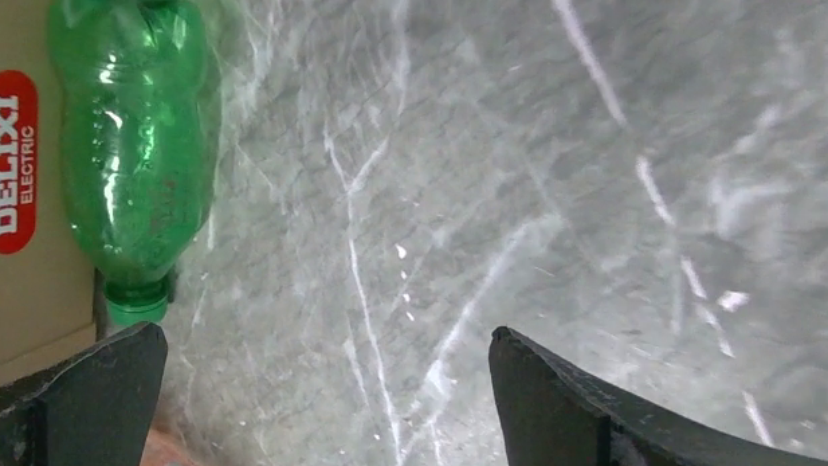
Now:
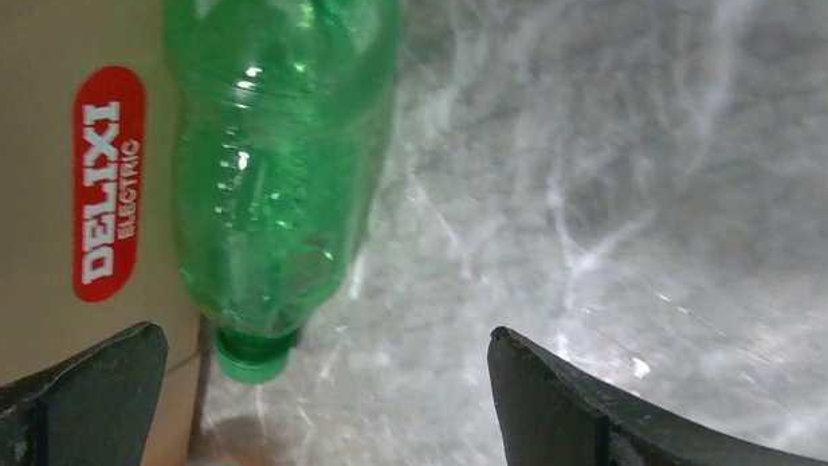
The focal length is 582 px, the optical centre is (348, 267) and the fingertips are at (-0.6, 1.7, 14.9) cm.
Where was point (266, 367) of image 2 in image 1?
[146, 309]
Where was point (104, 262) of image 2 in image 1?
[9, 220]
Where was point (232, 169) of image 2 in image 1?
[103, 132]
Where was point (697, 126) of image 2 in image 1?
[396, 82]
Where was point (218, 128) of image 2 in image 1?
[89, 99]
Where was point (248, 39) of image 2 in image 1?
[105, 38]
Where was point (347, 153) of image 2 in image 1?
[185, 124]
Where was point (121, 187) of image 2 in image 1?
[21, 161]
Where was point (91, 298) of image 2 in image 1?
[2, 250]
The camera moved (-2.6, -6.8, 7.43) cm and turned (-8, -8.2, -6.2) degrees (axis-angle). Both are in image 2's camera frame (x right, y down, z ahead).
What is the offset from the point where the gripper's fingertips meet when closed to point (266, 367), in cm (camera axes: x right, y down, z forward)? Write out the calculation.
In image 1: (146, 309)
Lens distortion: small
Corrected for the turn = (146, 309) rotated by (8, 8.2, 6.2) degrees = (236, 211)
Shift in y = 211 − 367 = -156 px
Pixels from centre = 211 − 267 = -56 px
Depth = (focal length × move down − pixels from centre × move ahead) / shift = (582 × (-6.8) − (-56) × 7.43) / (-156) = (-3957.6 − (-416.08)) / (-156) = -3541.52 / (-156) = 22.7 cm
Right of the camera = (x − centre x) × depth / focal length = (266 − 348) × 22.7 / 582 = -3.2 cm
Down from the camera = (y − centre y) × depth / focal length = (367 − 267) × 22.7 / 582 = 3.9 cm
From the fingertips = (right, down, depth) − fingertips = (-3.2, 3.9, 22.7) − (-0.6, 1.7, 14.9) = (-2.6, 2.2, 7.8) cm
Would the fingertips close on that exact spot? no
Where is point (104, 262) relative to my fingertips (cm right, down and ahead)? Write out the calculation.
In image 1: (9, 220)
Lens distortion: small
Corrected for the turn = (9, 220) rotated by (8, 8.2, 6.2) degrees = (117, 112)
Shift in y = 112 − 262 = -150 px
Pixels from centre = 112 − 267 = -155 px
Depth = (focal length × move down − pixels from centre × move ahead) / shift = (582 × (-6.8) − (-155) × 7.43) / (-150) = (-3957.6 − (-1151.65)) / (-150) = -2805.95 / (-150) = 18.7 cm
Right of the camera = (x − centre x) × depth / focal length = (104 − 348) × 18.7 / 582 = -7.8 cm
Down from the camera = (y − centre y) × depth / focal length = (262 − 267) × 18.7 / 582 = -0.2 cm
From the fingertips = (right, down, depth) − fingertips = (-7.8, -0.2, 18.7) − (-0.6, 1.7, 14.9) = (-7.2, -1.9, 3.8) cm
Would the fingertips close on that exact spot? no
